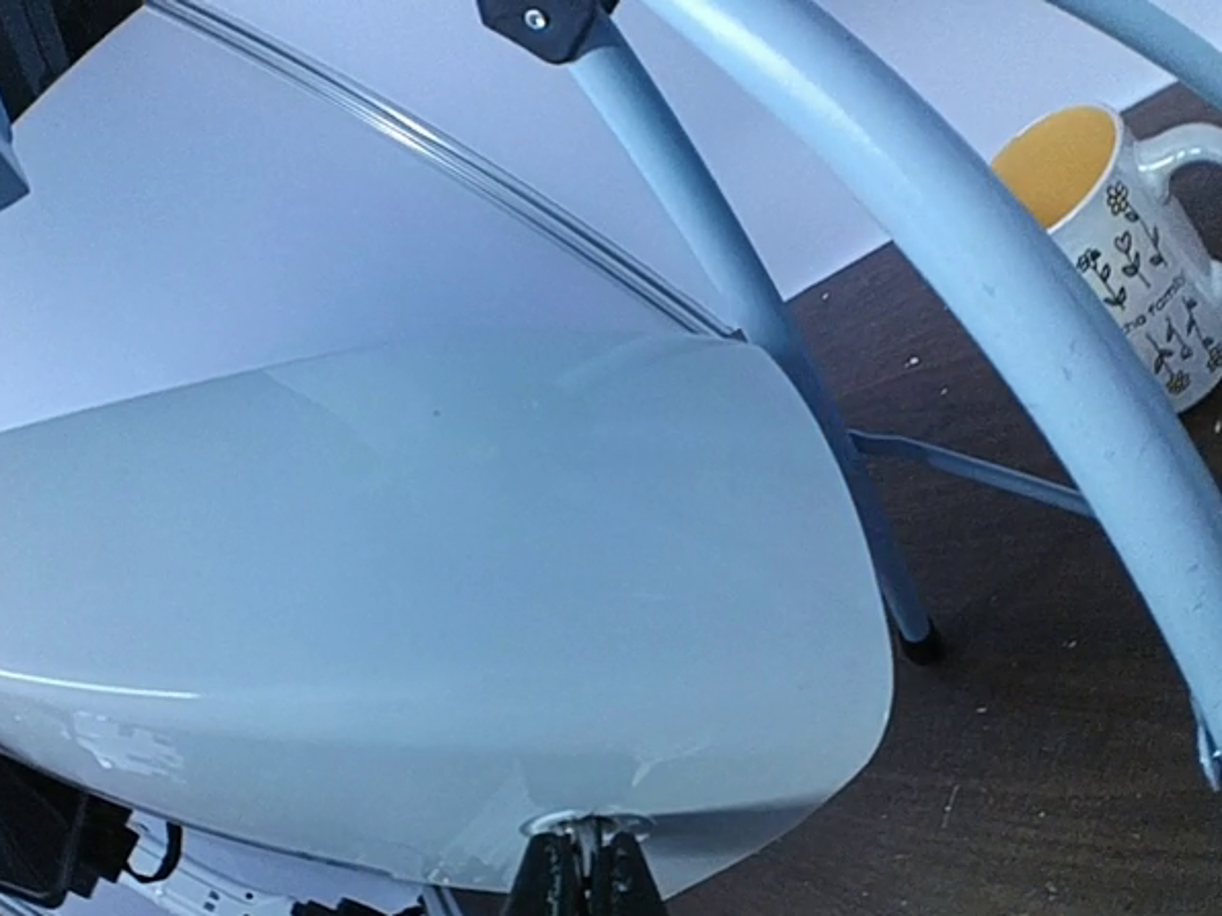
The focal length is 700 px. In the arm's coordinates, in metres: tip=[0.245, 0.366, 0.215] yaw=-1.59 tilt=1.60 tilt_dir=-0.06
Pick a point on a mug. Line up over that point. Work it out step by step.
Mug: pixel (1173, 323)
Spot straight below the gripper: (586, 861)
Offset right in the picture ~ 0.188 m
Offset up in the picture ~ 0.140 m
Picture right, in the arm's axes = (cos(yaw), sin(yaw)) = (cos(-1.59), sin(-1.59)) = (-0.019, -1.000)
Picture up, in the arm's axes = (-sin(yaw), cos(yaw)) = (1.000, -0.019)
Move = offset right * picture right + offset up * picture up = 0.188 * (-0.019, -1.000) + 0.140 * (1.000, -0.019) = (0.136, -0.191) m
New position = tip + move = (0.245, 0.366) + (0.136, -0.191) = (0.381, 0.175) m
Length of the move = sqrt(0.136**2 + (-0.191)**2) = 0.234 m
Lined up before the move (within 0.02 m)? 0.234 >= 0.02, so no
